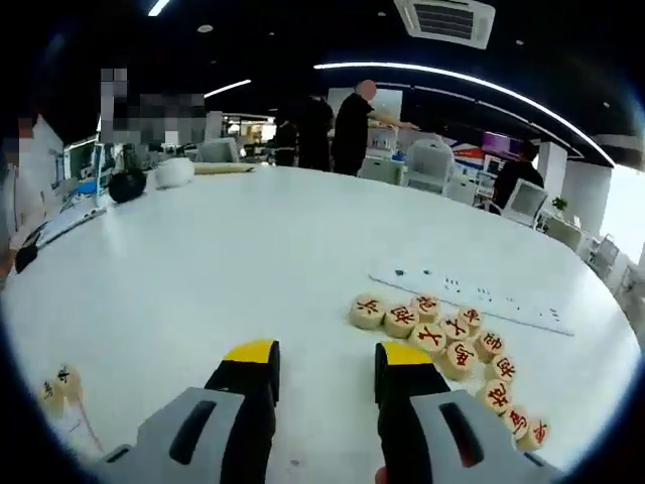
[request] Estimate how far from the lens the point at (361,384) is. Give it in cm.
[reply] ~10.5 cm
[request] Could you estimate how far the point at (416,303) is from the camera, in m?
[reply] ~0.159 m
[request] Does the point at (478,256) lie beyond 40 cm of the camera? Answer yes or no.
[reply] No
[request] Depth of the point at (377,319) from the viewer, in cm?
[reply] ~14.5 cm
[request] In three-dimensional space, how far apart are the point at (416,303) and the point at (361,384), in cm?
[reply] ~8.3 cm
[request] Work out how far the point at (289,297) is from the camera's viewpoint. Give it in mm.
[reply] ~170 mm
